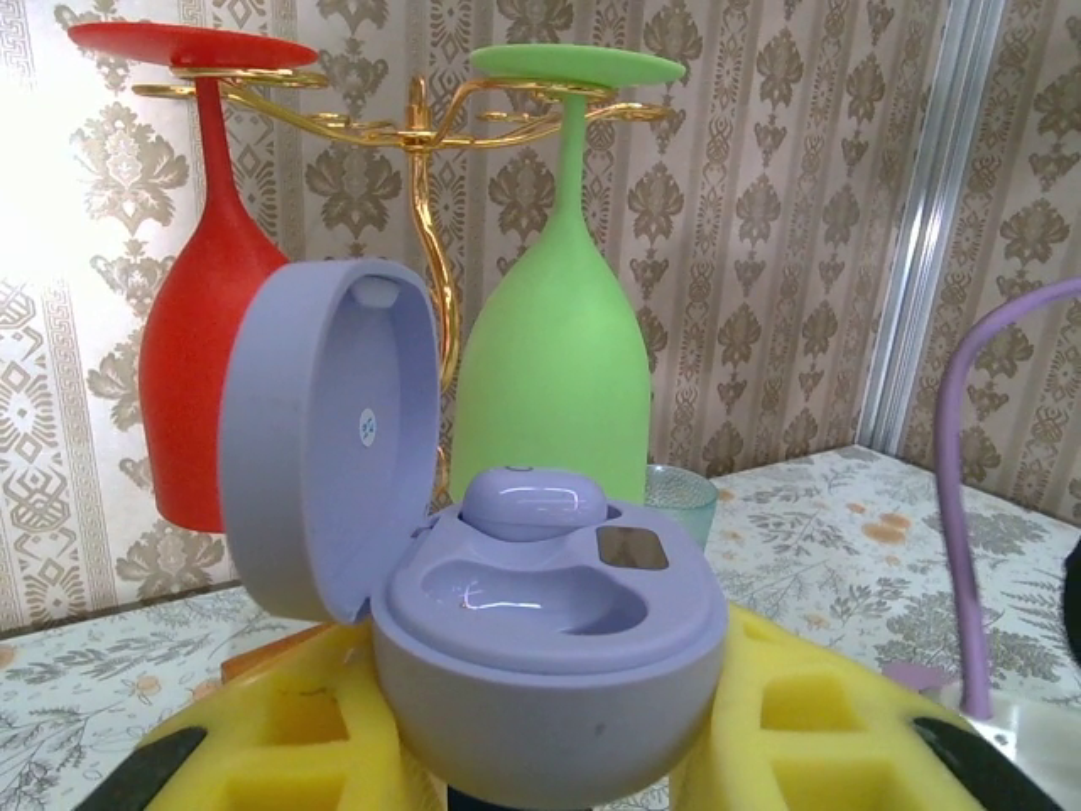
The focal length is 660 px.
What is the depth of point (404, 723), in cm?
6.4
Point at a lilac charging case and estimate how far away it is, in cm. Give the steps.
Pixel: (549, 668)
Endpoints: (235, 341), (675, 763)
Span in pixels = sqrt((675 - 235)^2 + (763 - 341)^2) = 610 px
True span: about 5.7 cm
Distance from the camera = focal length * true span / span in pixels = 660 * 5.7 / 610 = 6.2 cm
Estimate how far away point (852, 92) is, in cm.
71.1
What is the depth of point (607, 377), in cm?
24.0
